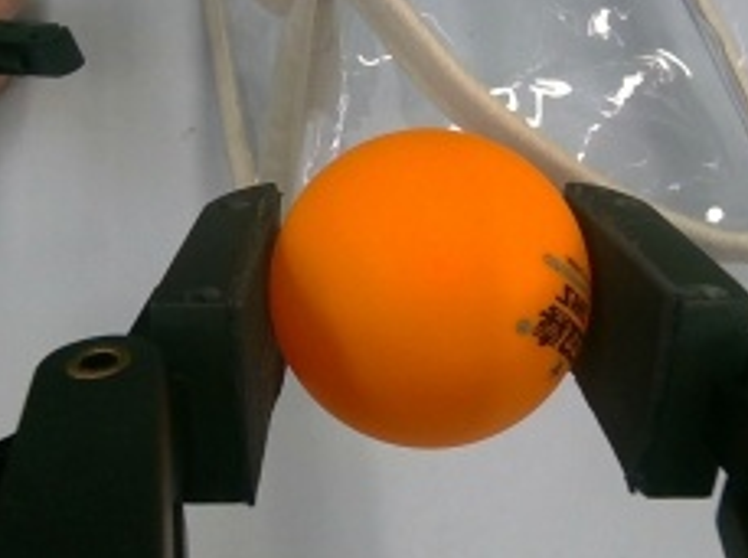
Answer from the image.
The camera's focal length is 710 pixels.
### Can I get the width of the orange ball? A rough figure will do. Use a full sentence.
The estimated width of the orange ball is 0.04 m.

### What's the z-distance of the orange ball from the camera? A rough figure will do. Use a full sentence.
The depth of the orange ball is 0.09 m.

